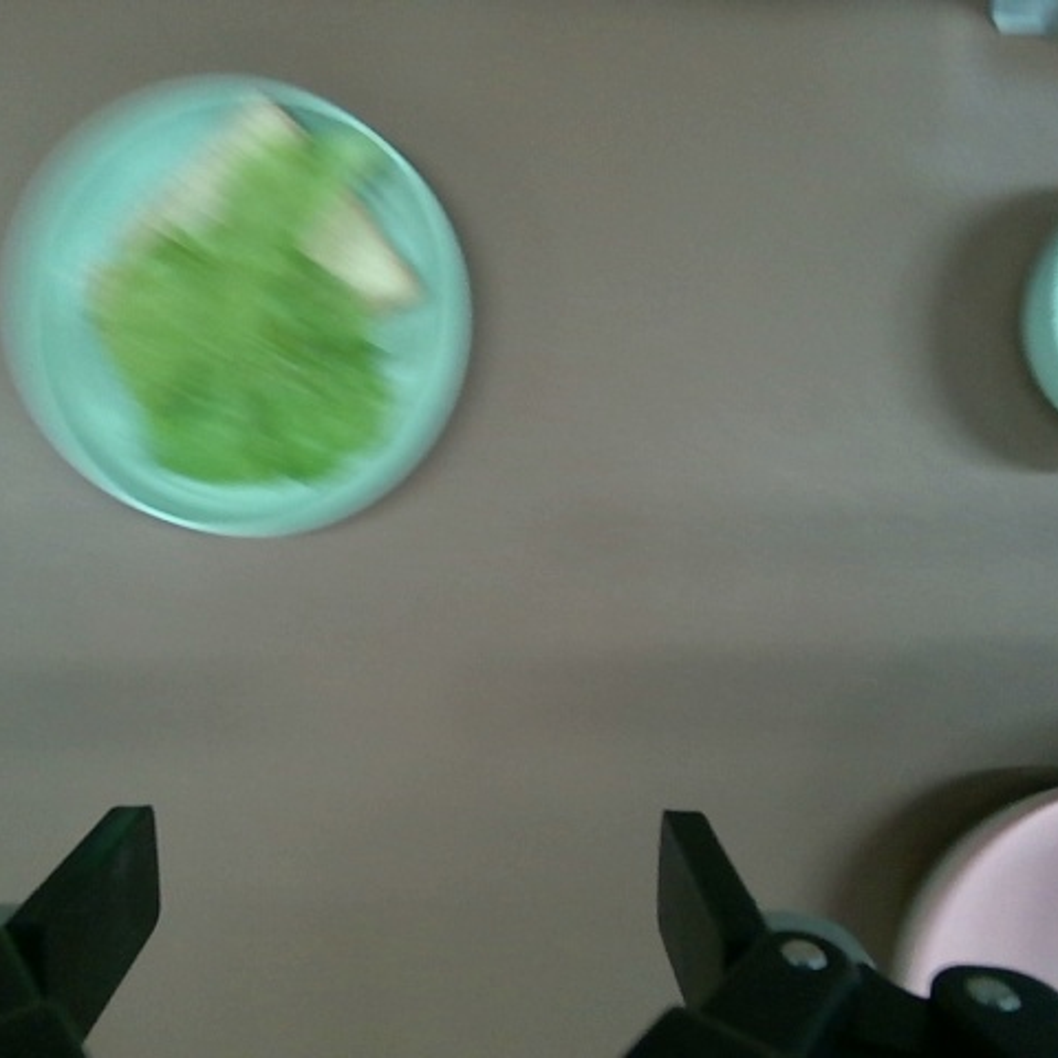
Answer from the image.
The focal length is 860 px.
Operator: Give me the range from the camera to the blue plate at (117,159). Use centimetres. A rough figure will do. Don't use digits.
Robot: Thirty-seven centimetres
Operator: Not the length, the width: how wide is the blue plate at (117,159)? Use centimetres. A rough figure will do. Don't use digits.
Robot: Twenty-two centimetres
